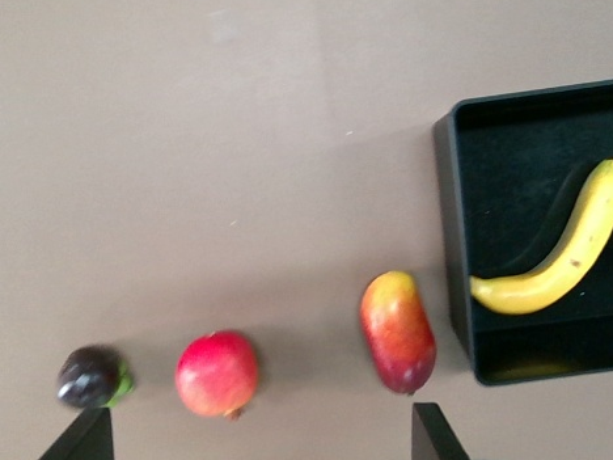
Input: i need the depth for the spot at (485, 378)
Report lengths in centimetres.
Output: 43.7
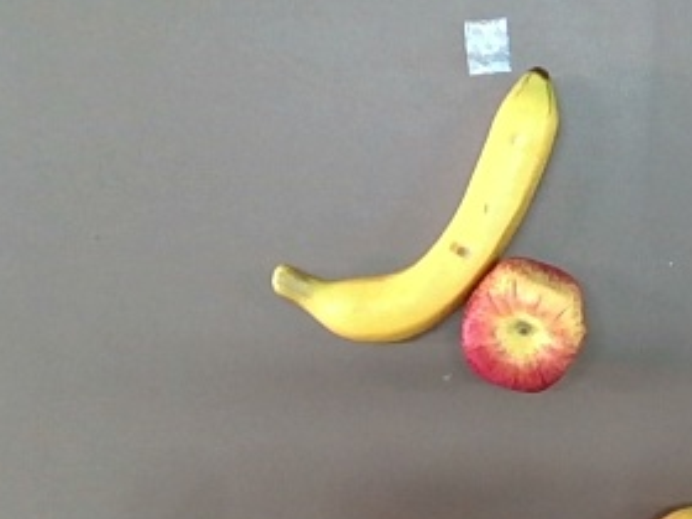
Input: i need the depth for the spot at (357, 310)
Report lengths in centimetres.
Output: 53.5
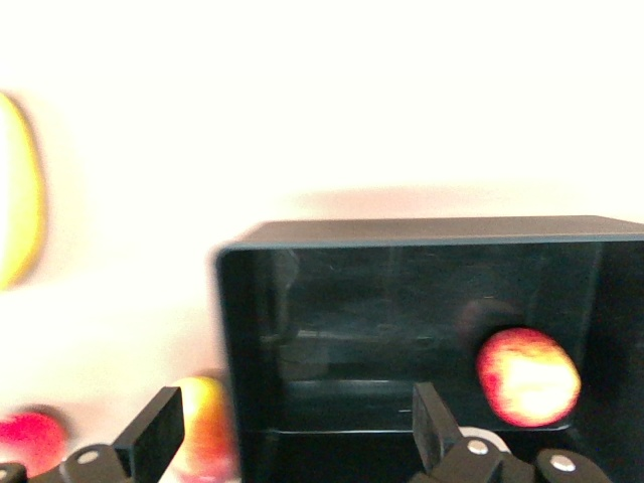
Input: i need the depth for the spot at (310, 113)
Report lengths in centimetres.
Output: 31.0
